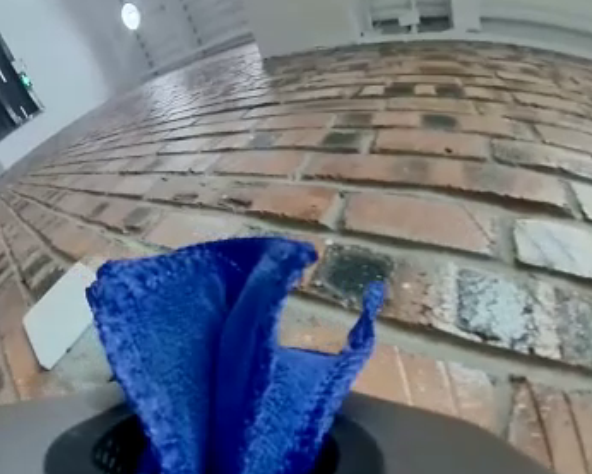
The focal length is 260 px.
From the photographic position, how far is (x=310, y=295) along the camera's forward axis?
158mm

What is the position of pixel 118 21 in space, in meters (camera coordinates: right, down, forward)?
(-2.430, -3.318, 2.616)

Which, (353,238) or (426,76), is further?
(426,76)

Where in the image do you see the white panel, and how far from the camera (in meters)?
(60, 312), 0.164 meters

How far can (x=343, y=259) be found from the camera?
0.174 m

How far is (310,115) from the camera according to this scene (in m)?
0.369

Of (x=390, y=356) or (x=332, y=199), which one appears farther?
(x=332, y=199)

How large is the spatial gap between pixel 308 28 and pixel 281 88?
0.568m

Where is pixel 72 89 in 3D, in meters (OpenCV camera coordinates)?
(-3.037, -2.185, 2.518)

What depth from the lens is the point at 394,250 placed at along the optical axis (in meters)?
0.171

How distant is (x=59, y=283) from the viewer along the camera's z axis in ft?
0.627

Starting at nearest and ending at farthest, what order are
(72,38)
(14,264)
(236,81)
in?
(14,264) < (236,81) < (72,38)

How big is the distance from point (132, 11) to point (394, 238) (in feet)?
15.710

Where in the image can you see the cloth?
[214,360]

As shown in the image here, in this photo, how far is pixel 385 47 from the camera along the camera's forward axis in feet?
2.213

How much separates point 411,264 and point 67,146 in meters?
1.499

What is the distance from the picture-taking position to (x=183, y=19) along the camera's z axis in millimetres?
2765

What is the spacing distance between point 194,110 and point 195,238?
0.511 metres

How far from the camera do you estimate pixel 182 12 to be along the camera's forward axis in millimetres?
2694
